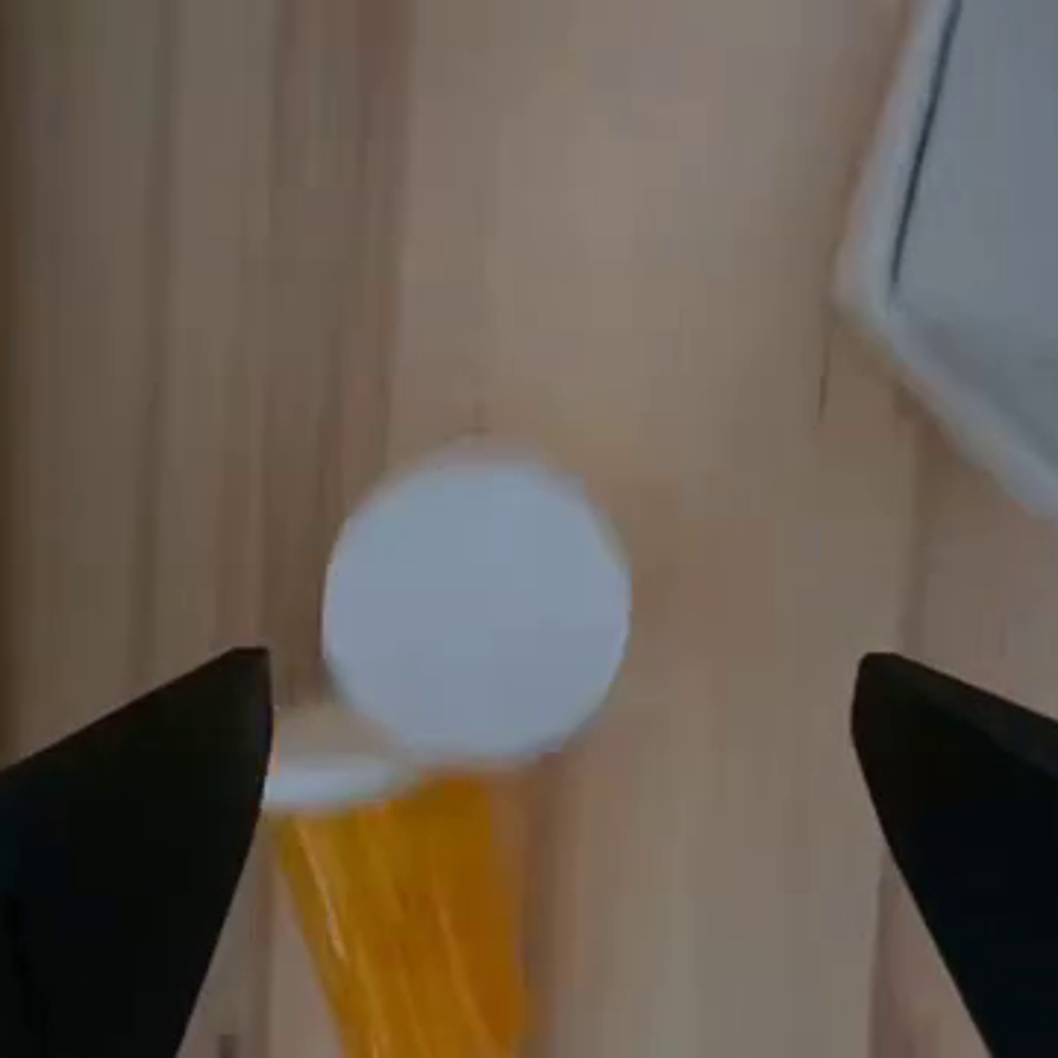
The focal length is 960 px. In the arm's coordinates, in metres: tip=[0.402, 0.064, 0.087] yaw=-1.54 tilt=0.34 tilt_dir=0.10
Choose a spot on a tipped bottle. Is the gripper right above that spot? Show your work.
Tipped bottle: pixel (401, 894)
Going straight down, the gripper lands at: (571, 668)
Error right in the picture: about -0.033 m
Error up in the picture: about -0.056 m
Picture right, in the arm's axes = (cos(yaw), sin(yaw)) = (cos(-1.54), sin(-1.54)) = (0.031, -1.000)
Picture up, in the arm's axes = (-sin(yaw), cos(yaw)) = (1.000, 0.031)
Move = error right * picture right + error up * picture up = -0.033 * (0.031, -1.000) + (-0.056) * (1.000, 0.031) = (-0.057, 0.031) m
New position = tip + move = (0.402, 0.064) + (-0.057, 0.031) = (0.345, 0.095) m
Length of the move = sqrt((-0.057)^2 + 0.031^2) = 0.065 m
Lined up (within 0.02 m)? 0.065 >= 0.02, so no
